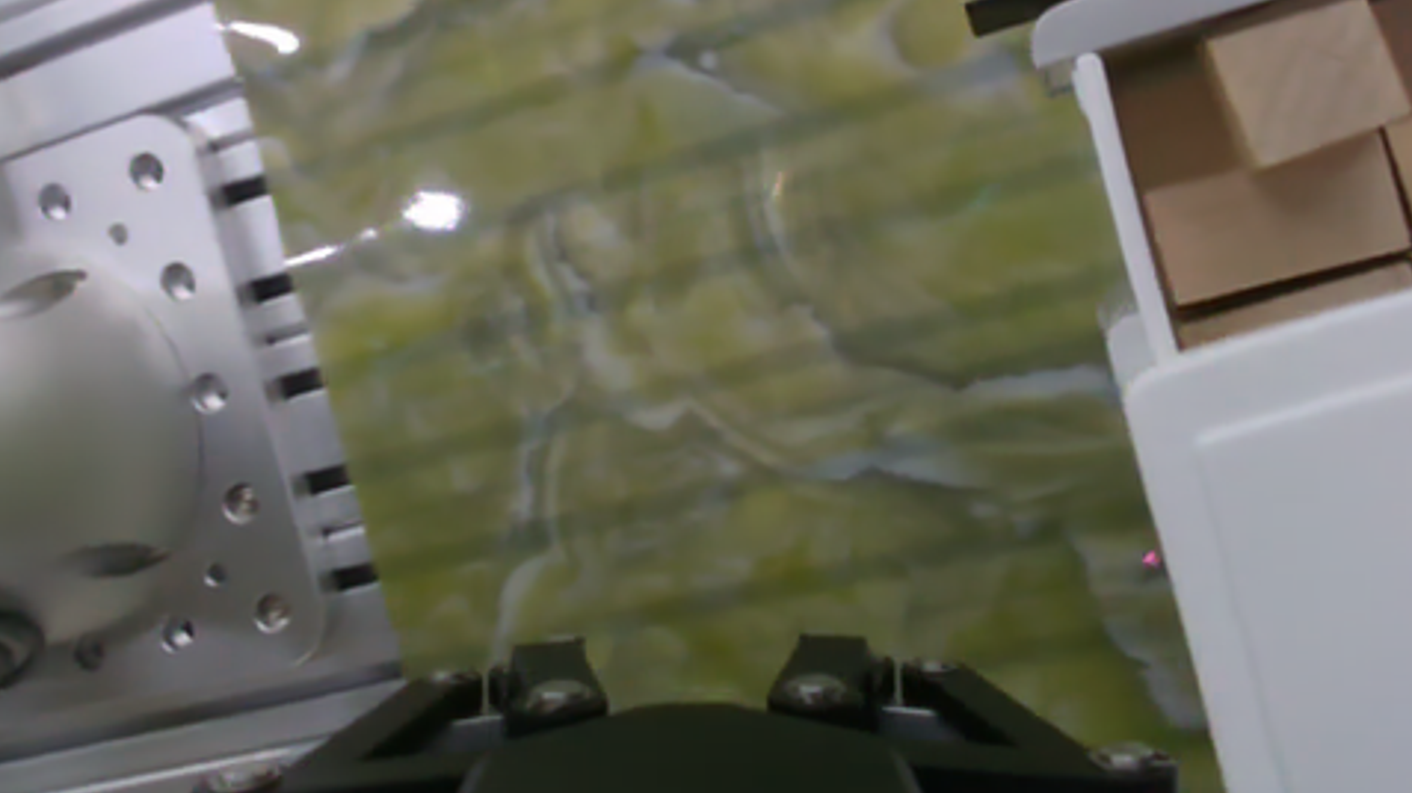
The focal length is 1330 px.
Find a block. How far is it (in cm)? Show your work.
Position in the image: (1300, 63)
Endpoints: (1278, 7), (1330, 142)
Apparent size = sqrt((1330 - 1278)^2 + (142 - 7)^2) = 145 px
Actual size: about 2.9 cm
Distance from the camera = focal length * actual size / apparent size = 1330 * 2.9 / 145 = 26.6 cm
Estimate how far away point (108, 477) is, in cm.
50.4
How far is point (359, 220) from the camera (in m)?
0.526
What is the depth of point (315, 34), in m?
0.523
